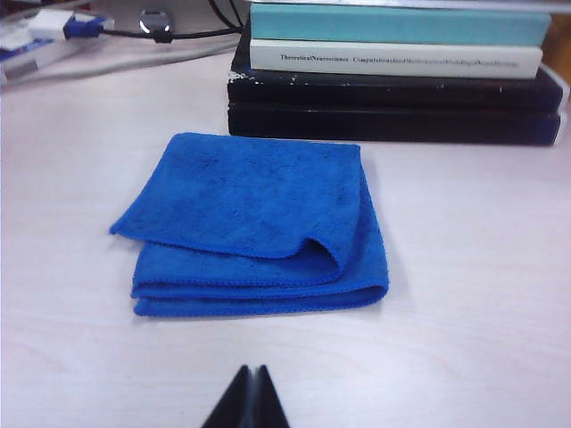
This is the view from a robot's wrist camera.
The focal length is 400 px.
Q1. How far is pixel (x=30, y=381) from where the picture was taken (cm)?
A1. 20.0 cm

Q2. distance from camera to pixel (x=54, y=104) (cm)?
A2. 41.1 cm

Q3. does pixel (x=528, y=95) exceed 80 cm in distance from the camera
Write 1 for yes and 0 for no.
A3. 0

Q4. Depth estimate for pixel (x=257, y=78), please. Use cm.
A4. 35.3 cm

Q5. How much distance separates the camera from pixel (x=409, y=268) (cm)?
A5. 25.8 cm

